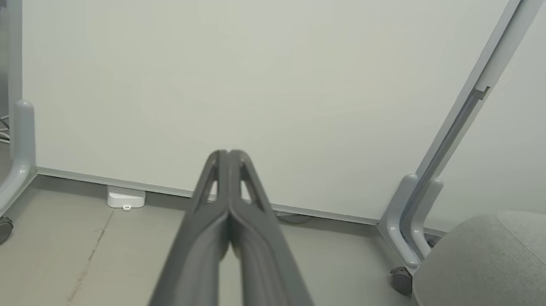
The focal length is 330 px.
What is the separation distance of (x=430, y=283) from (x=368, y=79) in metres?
0.434

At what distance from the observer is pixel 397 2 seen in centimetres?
68.7

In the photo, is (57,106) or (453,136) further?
(453,136)

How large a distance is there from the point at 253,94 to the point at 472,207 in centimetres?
72.9

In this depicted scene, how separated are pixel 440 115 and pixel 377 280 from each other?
0.437 metres

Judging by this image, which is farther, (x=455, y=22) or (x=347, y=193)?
(x=347, y=193)

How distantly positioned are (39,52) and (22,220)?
14.71 inches

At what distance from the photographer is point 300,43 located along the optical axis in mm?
695

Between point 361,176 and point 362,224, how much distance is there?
0.809ft

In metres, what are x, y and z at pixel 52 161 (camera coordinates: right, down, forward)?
(-0.522, 0.021, 0.734)

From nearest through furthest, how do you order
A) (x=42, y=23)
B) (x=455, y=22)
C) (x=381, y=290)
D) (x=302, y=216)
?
(x=42, y=23) < (x=455, y=22) < (x=381, y=290) < (x=302, y=216)

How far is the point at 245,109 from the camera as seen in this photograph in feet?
2.454

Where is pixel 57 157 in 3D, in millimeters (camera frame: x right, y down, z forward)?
(-507, 11, 731)

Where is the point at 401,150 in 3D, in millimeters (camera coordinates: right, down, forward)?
(322, -6, 873)

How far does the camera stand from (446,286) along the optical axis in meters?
0.633

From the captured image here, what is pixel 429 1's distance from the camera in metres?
0.695

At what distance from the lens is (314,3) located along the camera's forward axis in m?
0.660

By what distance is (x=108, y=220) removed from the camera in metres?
0.765

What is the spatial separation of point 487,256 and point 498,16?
20.04 inches

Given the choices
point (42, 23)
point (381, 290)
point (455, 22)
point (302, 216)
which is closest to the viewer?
point (42, 23)

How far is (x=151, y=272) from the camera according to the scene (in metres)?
0.685

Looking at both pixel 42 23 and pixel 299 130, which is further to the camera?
pixel 299 130

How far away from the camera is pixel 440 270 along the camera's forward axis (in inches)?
25.87
